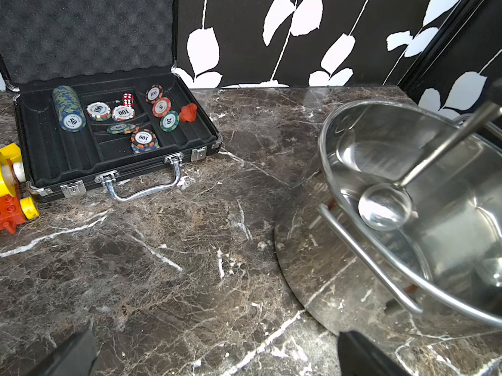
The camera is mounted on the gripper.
What is the Euclidean distance from the gripper fingertips to the black case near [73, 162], in m? Just the number.
Answer: 0.367
What is the depth gap between the gripper fingertips and the thin handle near [337, 227], along the approach direction only, in m? Just the number.
Answer: 0.119
Must the end effector translate rightward to align with the thin handle near [337, 227]? Yes or no?
Answer: yes
